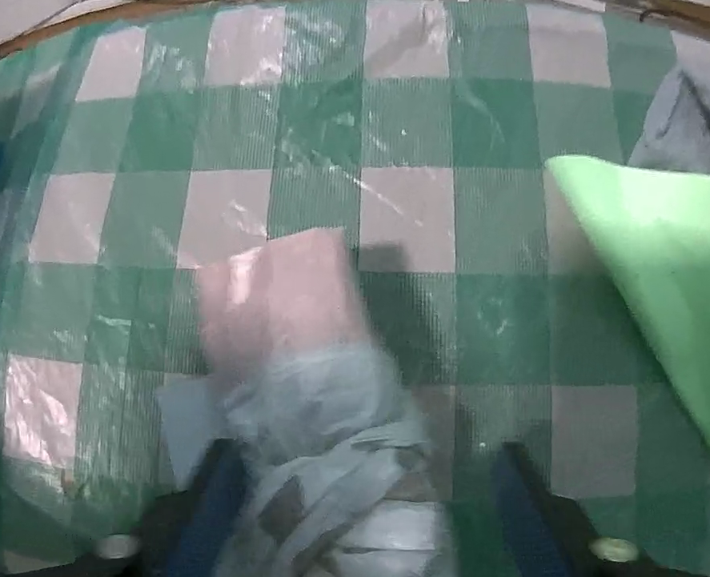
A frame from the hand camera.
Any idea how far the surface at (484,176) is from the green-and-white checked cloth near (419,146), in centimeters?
2.4cm
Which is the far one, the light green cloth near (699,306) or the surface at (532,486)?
the light green cloth near (699,306)
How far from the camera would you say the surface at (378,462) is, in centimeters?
9.9cm
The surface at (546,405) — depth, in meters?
0.138m
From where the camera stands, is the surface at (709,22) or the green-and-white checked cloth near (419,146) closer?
the green-and-white checked cloth near (419,146)
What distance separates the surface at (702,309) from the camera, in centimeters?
12.3cm
